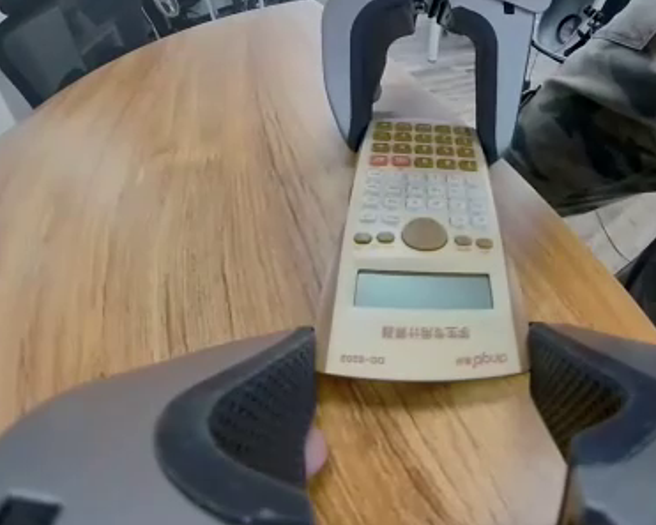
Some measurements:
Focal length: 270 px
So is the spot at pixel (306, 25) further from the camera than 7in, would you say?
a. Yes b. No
a.
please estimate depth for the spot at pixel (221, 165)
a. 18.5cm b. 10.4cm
a.
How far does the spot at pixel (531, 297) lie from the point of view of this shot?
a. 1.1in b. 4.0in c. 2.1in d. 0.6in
b.
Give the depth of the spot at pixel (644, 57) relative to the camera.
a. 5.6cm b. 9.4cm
a.
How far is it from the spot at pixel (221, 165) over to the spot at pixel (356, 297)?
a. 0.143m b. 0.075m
a.
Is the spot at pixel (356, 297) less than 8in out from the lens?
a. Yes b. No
a.
